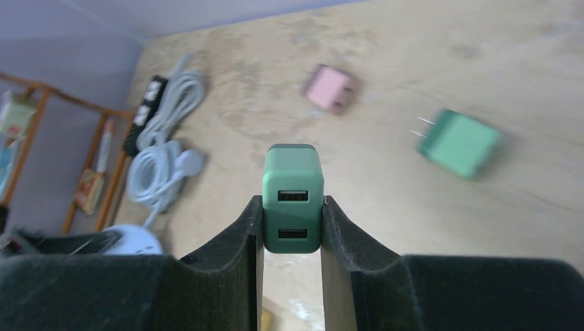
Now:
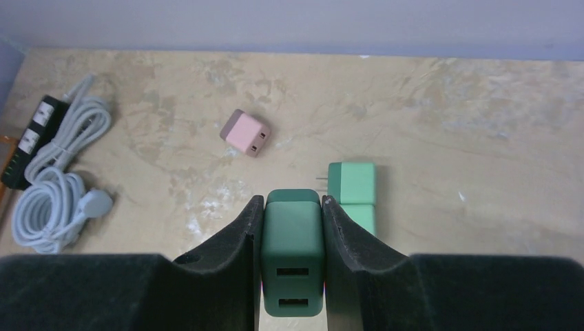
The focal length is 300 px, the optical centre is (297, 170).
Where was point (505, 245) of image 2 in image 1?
out of view
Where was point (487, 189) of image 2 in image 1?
out of view
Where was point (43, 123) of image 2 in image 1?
[152, 98]
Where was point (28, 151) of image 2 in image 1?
[141, 123]
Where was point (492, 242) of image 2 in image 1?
out of view
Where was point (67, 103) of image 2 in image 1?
[169, 80]
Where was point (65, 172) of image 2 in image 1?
[167, 140]
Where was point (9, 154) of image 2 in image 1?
[128, 128]
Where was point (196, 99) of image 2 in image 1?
[280, 63]
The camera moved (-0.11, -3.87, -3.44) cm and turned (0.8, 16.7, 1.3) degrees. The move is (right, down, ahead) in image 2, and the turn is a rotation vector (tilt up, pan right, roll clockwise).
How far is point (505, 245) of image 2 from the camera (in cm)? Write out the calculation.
In image 1: out of view, so can't triangulate
Depth ≈ 25.5 cm
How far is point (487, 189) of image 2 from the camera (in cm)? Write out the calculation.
In image 1: out of view, so can't triangulate
Depth ≈ 26.9 cm
